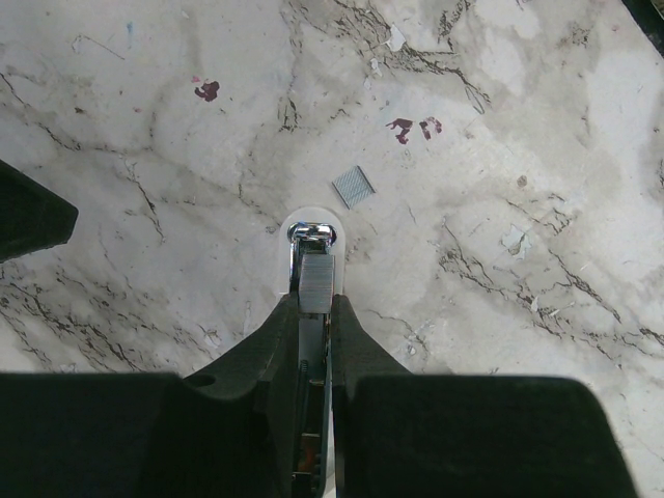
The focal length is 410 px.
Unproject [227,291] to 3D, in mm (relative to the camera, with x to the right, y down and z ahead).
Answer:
(-47, 16, 177)

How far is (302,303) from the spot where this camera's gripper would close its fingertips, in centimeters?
0.8

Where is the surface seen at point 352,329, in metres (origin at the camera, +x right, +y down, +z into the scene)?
(0.004, 0.020, 0.108)

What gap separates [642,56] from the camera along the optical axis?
0.158 m

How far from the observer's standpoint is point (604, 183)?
168 millimetres

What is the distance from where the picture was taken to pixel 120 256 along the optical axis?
175 mm

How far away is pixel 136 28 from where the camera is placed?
157 mm

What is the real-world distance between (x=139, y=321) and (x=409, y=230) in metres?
0.125

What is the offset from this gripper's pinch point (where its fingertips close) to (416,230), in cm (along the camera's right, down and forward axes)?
(4.1, -2.9, 2.3)

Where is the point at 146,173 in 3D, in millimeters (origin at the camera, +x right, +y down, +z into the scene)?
(-78, -33, 168)

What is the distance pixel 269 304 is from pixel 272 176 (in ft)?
0.181

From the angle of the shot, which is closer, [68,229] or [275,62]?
[68,229]

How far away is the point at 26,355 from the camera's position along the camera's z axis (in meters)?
0.184

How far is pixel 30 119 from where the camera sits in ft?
0.538

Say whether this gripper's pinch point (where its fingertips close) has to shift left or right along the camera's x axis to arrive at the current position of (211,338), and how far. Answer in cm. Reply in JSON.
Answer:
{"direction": "left", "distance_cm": 4.9}

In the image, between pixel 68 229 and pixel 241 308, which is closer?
pixel 68 229

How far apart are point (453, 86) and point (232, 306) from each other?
0.426 ft

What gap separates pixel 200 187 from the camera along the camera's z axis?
0.554 ft

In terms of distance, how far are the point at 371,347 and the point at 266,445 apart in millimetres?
34

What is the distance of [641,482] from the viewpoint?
195 millimetres

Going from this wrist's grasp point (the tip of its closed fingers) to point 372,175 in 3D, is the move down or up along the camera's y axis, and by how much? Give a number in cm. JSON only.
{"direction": "up", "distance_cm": 5.1}

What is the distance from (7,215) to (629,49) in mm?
220

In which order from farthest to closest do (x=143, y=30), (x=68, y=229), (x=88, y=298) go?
(x=88, y=298) > (x=143, y=30) > (x=68, y=229)

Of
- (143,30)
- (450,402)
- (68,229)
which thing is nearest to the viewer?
(450,402)

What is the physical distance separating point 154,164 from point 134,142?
0.012m

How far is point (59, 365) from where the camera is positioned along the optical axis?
18.5cm

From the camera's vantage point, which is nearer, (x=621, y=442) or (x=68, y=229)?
(x=68, y=229)
